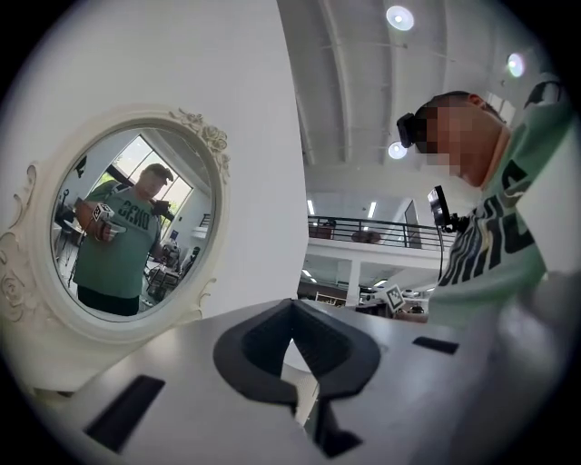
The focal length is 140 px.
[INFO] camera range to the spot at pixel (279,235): 1.02 metres.
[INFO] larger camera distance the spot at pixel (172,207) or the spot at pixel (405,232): The spot at pixel (405,232).
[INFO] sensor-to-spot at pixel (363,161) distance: 4.43 metres.
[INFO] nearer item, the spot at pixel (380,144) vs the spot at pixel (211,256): The spot at pixel (211,256).
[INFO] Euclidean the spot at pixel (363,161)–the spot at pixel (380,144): 0.86 metres.
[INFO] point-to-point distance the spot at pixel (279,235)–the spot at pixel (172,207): 0.75 metres.
